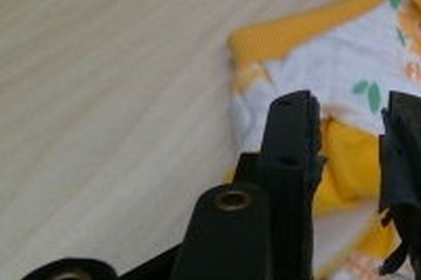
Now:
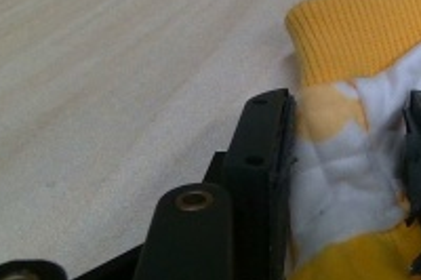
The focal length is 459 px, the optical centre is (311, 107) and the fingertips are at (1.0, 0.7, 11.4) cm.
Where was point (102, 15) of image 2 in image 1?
[119, 43]
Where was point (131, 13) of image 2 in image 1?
[137, 42]
